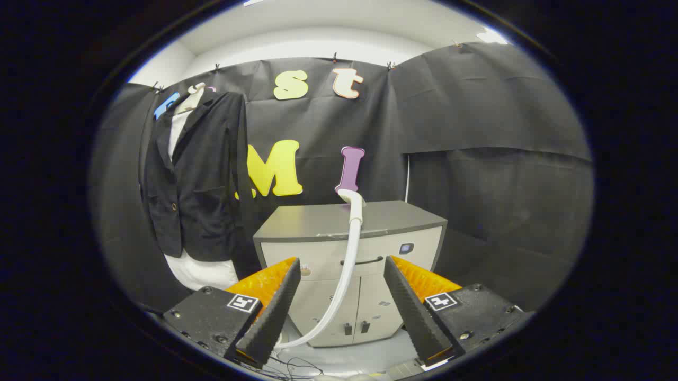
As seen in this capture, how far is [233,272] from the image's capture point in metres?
0.353

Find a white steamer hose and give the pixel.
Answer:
(347, 264)

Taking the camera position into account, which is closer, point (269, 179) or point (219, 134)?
point (219, 134)

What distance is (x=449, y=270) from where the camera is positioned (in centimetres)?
64.0

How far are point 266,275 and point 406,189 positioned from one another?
3.073 ft

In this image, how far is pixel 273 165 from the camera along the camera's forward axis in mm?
742

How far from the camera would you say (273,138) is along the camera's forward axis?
73.4 cm

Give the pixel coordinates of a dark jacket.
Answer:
(193, 174)

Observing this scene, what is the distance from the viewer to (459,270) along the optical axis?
58.8 cm

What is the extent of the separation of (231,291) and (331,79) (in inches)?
41.06

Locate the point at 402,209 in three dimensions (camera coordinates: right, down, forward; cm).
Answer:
(19.0, 6.3, 52.6)

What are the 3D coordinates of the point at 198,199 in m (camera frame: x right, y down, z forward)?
(-0.378, 0.021, 0.322)

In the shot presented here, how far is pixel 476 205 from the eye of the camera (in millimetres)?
539

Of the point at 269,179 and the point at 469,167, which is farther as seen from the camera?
the point at 269,179

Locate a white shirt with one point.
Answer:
[204,272]

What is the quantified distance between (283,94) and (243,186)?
24.90 inches

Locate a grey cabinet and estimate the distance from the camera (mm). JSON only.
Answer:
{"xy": [391, 217], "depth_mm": 459}

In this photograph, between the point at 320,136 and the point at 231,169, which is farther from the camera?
the point at 320,136

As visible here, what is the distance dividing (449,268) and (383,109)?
103.6 cm

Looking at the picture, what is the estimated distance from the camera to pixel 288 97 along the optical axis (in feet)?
2.363

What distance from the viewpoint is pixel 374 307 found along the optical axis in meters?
0.412
